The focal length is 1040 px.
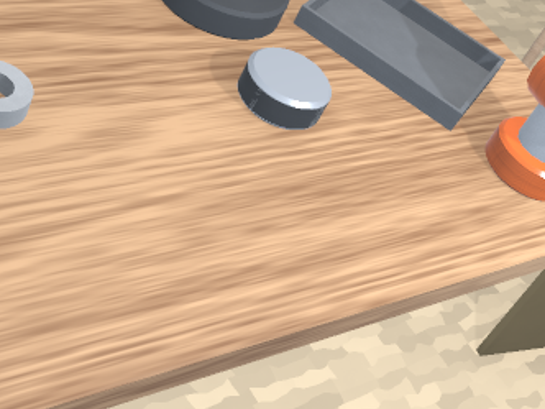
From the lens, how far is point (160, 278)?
0.770m

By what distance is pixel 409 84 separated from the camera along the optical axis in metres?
1.061

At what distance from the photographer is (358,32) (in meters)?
1.126

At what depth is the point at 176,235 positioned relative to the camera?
2.645 feet

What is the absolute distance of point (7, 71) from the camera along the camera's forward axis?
0.828 metres

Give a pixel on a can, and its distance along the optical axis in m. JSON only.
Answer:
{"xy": [284, 89], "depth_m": 0.937}

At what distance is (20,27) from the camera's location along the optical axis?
90.4 cm
